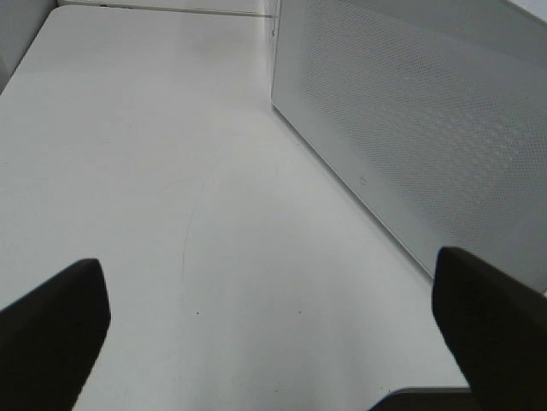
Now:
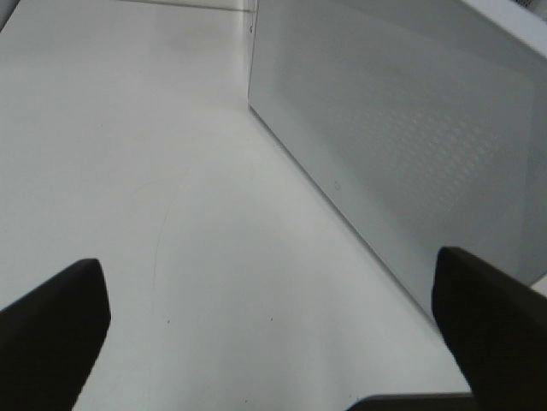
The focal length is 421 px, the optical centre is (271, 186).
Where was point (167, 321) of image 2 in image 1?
[194, 315]
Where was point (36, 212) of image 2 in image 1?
[69, 210]
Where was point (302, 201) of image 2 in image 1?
[324, 200]
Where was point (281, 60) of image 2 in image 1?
[304, 62]
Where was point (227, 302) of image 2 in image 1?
[252, 297]
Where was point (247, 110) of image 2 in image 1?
[270, 110]
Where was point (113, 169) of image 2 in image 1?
[141, 169]
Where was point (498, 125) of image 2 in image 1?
[521, 121]
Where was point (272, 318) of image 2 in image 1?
[295, 314]
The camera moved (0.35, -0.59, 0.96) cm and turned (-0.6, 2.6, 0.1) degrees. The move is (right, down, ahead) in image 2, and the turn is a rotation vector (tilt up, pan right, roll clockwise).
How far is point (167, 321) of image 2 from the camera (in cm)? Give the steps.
Match in image 1: (194, 315)
Lens distortion: small
With the camera's turn undone = (194, 315) rotated by (0.6, -2.6, -0.1) degrees = (175, 312)
Shift in y = 312 − 321 = -9 px, too small to triangulate
Depth ≈ 36.2 cm
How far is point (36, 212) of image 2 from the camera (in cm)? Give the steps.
Match in image 1: (69, 210)
Lens distortion: small
With the camera's turn undone = (69, 210) rotated by (0.6, -2.6, -0.1) degrees = (45, 206)
Shift in x = 45 − 36 = 9 px, too small to triangulate
Depth ≈ 42.0 cm
